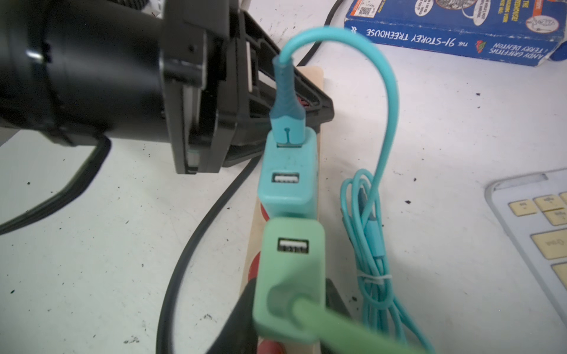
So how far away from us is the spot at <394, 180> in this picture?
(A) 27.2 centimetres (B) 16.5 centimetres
(B) 16.5 centimetres
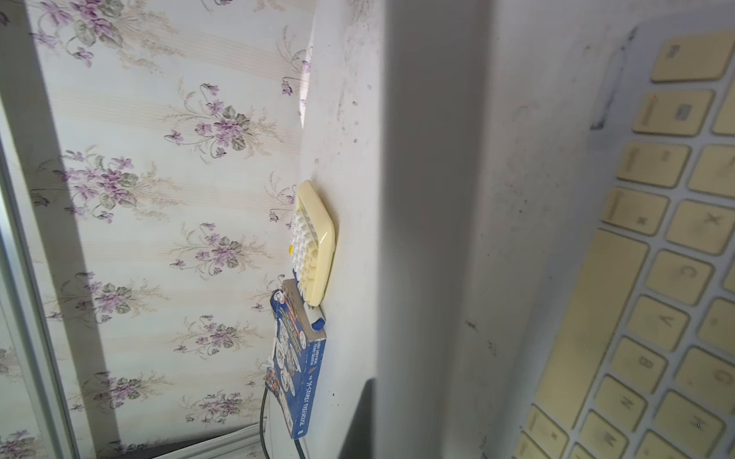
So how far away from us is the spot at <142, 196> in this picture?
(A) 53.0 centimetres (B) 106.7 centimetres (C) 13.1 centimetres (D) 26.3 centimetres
(A) 53.0 centimetres
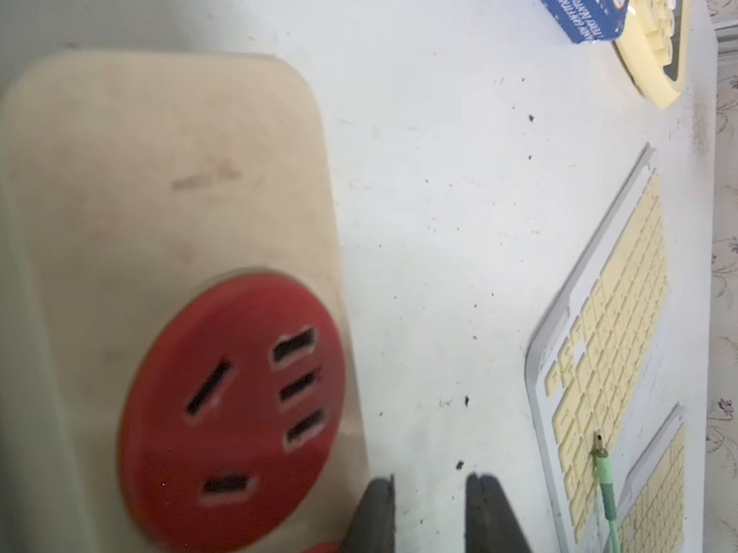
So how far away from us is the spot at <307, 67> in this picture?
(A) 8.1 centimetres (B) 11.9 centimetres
(B) 11.9 centimetres
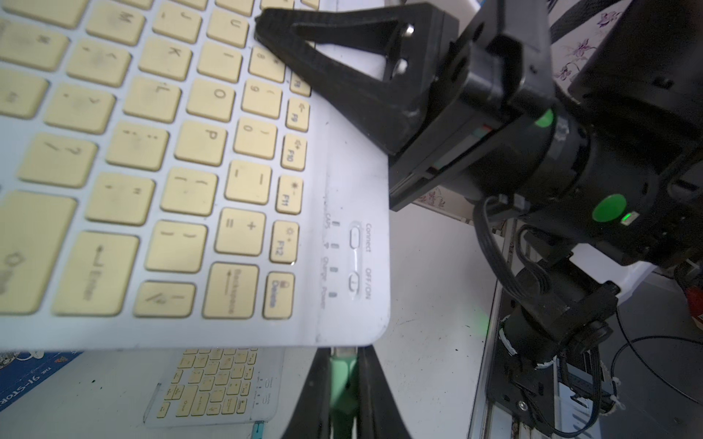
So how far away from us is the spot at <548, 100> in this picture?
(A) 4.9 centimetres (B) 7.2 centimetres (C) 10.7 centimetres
(B) 7.2 centimetres
